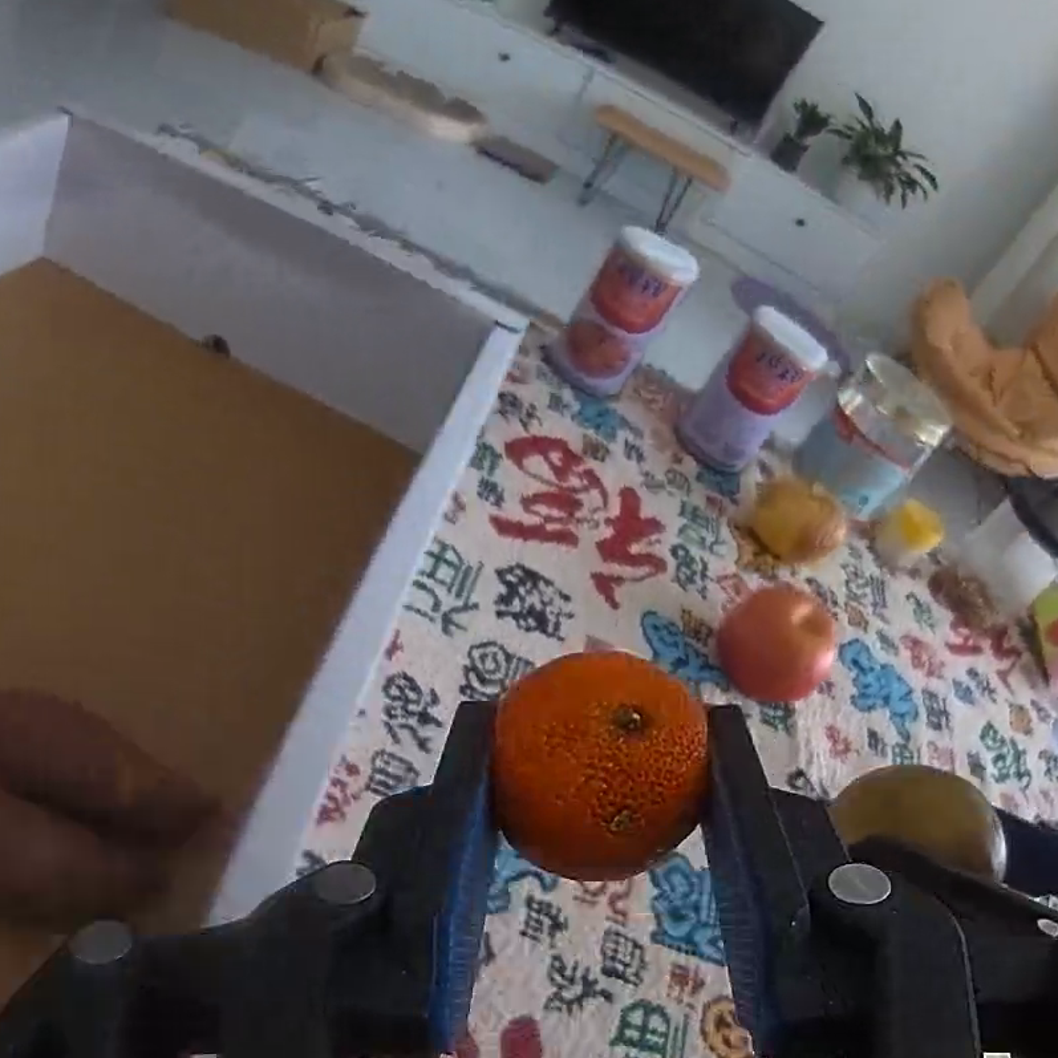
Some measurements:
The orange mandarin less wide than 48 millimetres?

yes

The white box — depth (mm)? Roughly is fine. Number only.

361

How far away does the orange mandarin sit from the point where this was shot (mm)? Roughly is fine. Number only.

101

